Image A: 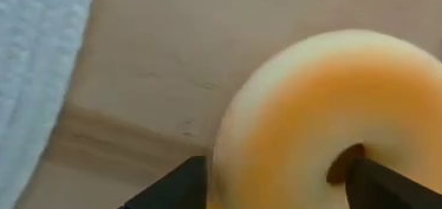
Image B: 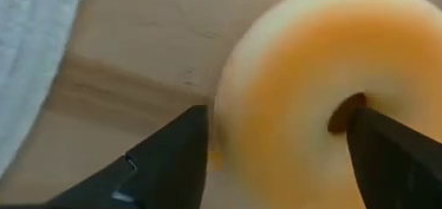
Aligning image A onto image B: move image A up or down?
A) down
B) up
B
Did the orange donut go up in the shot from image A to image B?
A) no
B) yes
B
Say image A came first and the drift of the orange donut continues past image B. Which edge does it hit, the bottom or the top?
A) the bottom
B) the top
B
